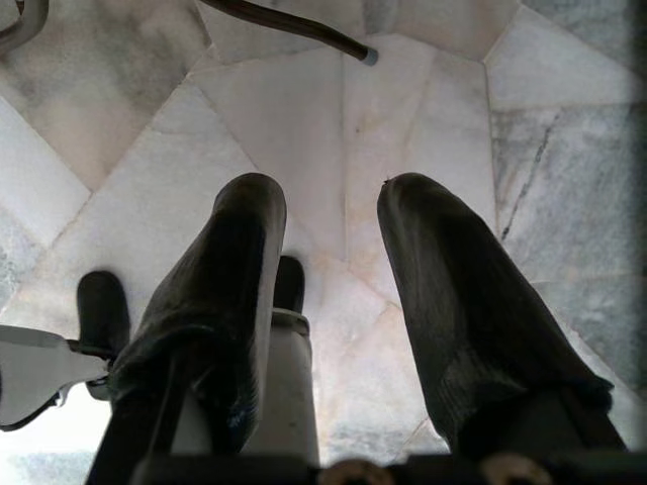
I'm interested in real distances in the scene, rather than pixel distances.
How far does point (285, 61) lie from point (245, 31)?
7.9cm

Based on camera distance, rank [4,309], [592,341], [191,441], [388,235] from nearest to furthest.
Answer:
[191,441], [388,235], [4,309], [592,341]

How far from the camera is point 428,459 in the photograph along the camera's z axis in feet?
0.202

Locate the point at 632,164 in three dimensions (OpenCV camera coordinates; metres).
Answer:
(0.535, -0.123, 0.703)

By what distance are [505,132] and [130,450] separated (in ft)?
2.411

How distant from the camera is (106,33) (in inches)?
25.40

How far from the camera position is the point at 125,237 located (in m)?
0.644

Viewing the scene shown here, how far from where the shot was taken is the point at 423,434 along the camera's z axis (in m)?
0.685

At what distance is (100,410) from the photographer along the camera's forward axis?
0.648 m

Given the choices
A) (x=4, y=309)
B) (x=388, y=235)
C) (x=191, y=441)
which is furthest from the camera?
(x=4, y=309)

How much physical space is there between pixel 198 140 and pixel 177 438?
632 millimetres

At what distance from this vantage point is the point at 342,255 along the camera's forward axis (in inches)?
26.24

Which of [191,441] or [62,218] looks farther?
[62,218]

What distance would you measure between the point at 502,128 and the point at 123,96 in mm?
621

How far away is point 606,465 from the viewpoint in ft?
0.204

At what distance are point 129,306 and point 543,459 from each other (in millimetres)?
677

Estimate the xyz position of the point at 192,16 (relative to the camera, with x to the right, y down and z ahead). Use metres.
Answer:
(-0.209, -0.349, 0.649)

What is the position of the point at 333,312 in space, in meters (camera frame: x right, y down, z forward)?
(0.016, 0.126, 0.667)

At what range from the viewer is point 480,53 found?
2.230 feet

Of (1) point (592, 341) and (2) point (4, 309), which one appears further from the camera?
(1) point (592, 341)

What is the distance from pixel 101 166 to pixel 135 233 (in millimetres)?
120

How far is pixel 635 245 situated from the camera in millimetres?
708

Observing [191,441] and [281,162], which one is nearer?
[191,441]
